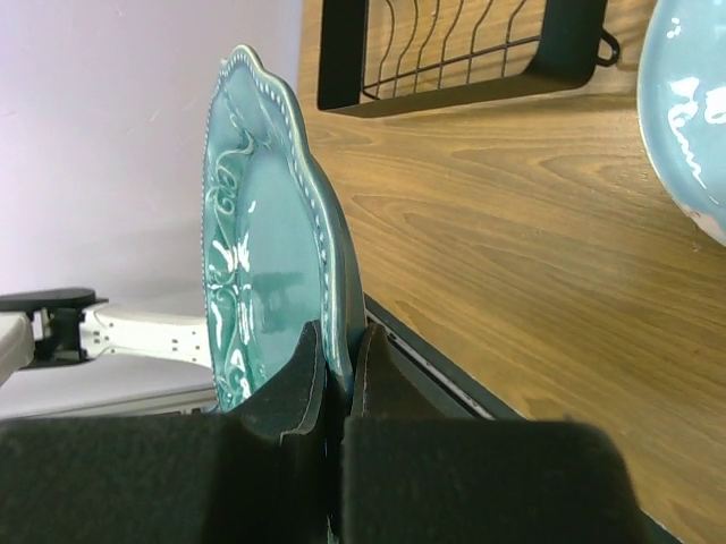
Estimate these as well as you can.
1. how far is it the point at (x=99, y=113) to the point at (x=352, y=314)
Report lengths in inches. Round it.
27 inches
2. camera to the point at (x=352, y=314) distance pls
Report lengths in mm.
110 millimeters
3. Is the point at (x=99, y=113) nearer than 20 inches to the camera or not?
no
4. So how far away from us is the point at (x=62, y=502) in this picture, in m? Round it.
0.03 meters
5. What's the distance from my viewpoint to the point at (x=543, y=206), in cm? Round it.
31 centimeters
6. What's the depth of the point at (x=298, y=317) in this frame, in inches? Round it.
7 inches
